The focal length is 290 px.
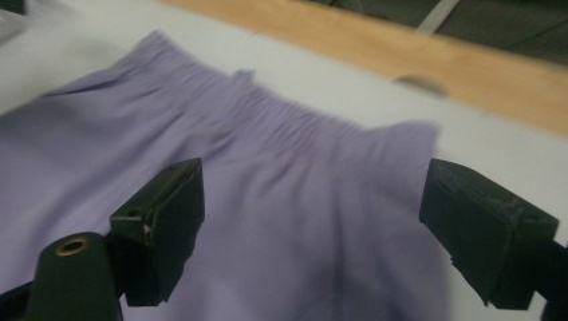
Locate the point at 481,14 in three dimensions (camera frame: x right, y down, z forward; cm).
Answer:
(85.2, -62.8, 124.3)

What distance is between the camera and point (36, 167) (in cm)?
20.2

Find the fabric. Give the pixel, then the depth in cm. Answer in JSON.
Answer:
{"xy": [322, 226], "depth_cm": 15.8}

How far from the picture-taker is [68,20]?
0.321 meters

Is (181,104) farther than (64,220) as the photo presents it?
Yes

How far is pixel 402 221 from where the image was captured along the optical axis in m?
0.154

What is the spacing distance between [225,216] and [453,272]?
0.121m

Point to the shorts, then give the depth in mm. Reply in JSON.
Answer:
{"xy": [268, 166], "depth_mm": 183}

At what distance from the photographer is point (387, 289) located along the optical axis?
137mm

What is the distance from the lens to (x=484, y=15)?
1.238 meters

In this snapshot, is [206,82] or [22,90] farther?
[22,90]

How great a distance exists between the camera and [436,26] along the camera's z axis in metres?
1.189

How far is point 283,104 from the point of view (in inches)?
8.61

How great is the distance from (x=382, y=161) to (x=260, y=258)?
0.092 m

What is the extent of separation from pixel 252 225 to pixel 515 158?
0.539 ft

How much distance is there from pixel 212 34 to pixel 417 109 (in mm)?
199

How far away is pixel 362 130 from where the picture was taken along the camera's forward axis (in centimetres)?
19.8

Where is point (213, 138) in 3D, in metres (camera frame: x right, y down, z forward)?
(-0.048, -0.015, 0.200)

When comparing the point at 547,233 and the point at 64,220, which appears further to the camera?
the point at 64,220
